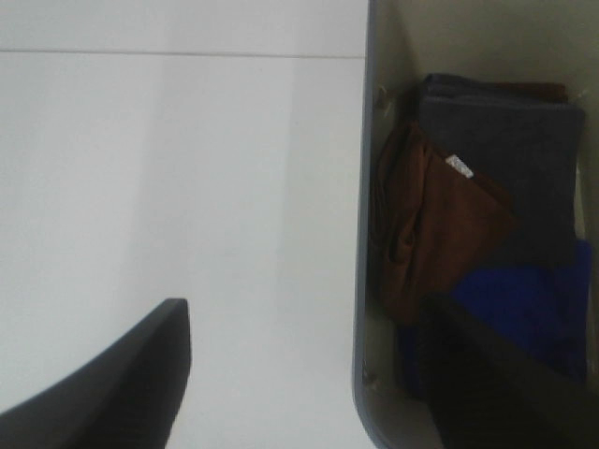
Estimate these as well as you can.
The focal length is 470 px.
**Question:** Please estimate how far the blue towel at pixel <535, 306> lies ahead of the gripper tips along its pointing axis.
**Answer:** 26.6 cm

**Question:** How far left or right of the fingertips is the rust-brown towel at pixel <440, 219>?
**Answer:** right: 13.0 cm

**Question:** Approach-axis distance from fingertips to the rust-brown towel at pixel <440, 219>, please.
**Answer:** 28.0 cm

